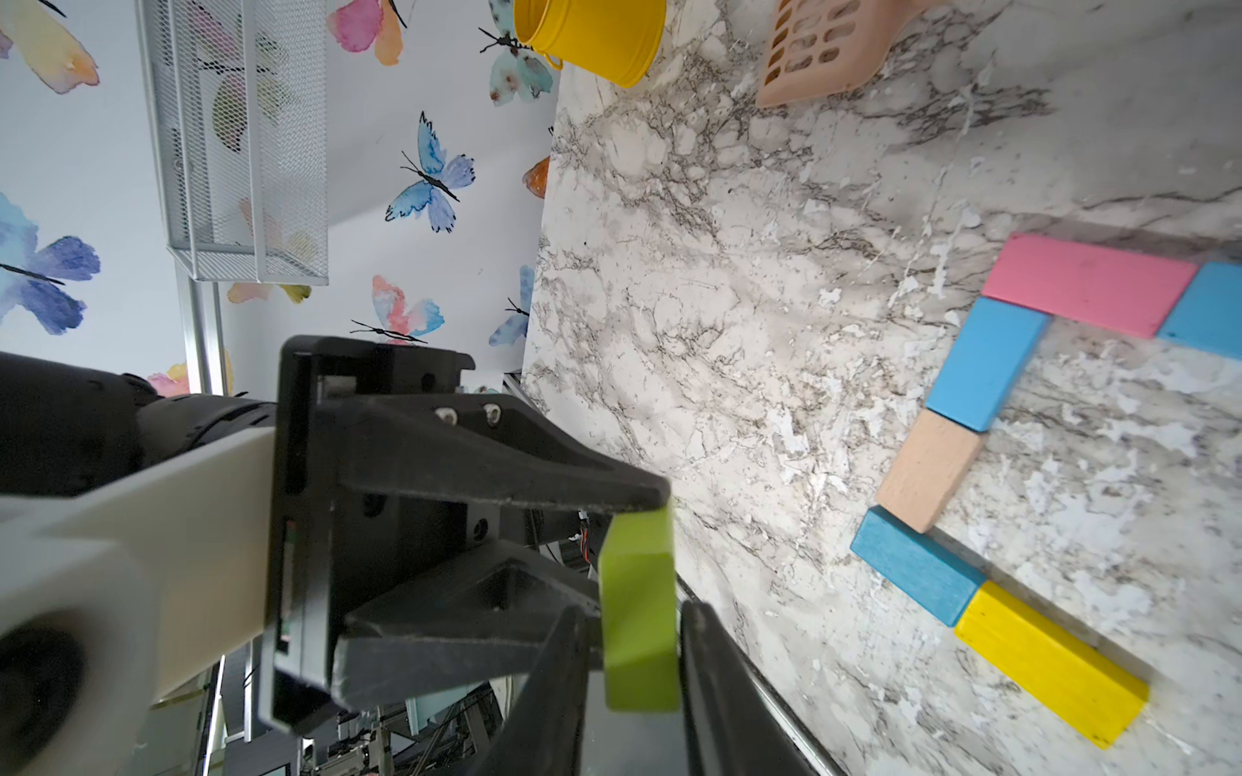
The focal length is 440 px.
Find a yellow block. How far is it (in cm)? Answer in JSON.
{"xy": [1052, 661], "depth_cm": 19.8}
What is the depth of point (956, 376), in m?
0.22
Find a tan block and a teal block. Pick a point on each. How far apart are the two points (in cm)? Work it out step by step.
Tan block: pixel (930, 471), depth ~ 23.5 cm
Teal block: pixel (917, 564), depth ~ 24.1 cm
Difference in the image plane ~ 5.0 cm
Depth difference = 24.1 - 23.5 = 0.6 cm
Straight-line distance = sqrt(difference in the image plane**2 + depth difference**2) = sqrt(5.0**2 + 0.6**2) = 5.0 cm
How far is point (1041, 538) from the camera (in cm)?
21.1
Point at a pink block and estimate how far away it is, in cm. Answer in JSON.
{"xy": [1089, 285], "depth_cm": 18.4}
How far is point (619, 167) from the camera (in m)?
0.48
